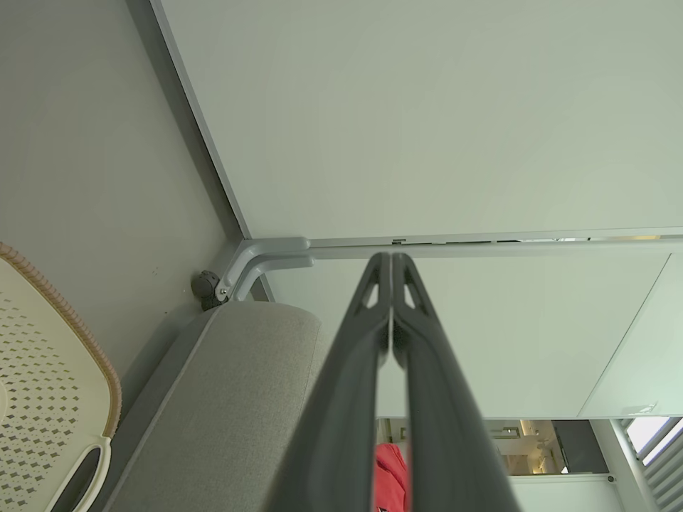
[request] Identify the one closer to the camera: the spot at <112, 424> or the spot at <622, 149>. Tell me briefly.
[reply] The spot at <112, 424> is in front.
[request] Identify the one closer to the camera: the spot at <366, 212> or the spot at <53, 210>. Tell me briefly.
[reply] The spot at <53, 210> is closer to the camera.
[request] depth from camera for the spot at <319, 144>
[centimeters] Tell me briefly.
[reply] The depth is 76.8 cm.
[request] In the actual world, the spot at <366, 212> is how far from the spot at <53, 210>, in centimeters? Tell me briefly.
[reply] approx 58.5 cm
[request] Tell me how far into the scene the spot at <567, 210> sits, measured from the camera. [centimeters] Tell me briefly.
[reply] The spot at <567, 210> sits about 78.5 cm away.
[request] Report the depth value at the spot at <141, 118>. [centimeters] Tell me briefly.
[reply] The spot at <141, 118> sits about 70.5 cm away.
